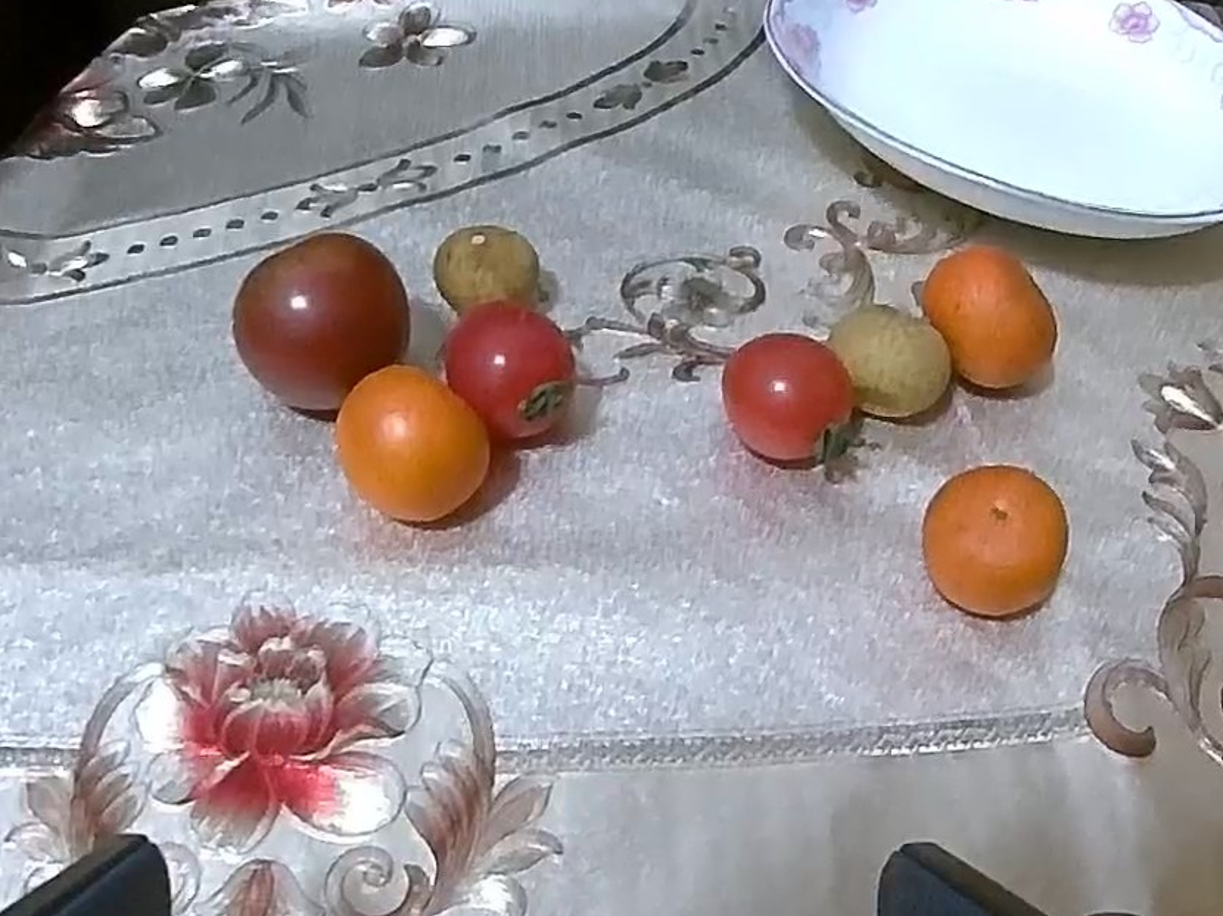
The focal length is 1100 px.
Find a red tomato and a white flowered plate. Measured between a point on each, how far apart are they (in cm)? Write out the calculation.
Red tomato: at (783, 385), depth ≈ 23.1 cm
White flowered plate: at (1036, 86), depth ≈ 32.4 cm
Offset in the image plane ≈ 18.0 cm
Depth offset = 32.4 - 23.1 = 9.3 cm
Distance = √(offset in the image plane² + depth offset²) = √(18.0² + 9.3²) = 20.3 cm
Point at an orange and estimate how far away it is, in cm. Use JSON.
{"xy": [996, 525], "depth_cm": 20.4}
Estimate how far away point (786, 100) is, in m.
0.336
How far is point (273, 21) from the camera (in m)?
0.384
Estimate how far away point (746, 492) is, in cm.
24.0
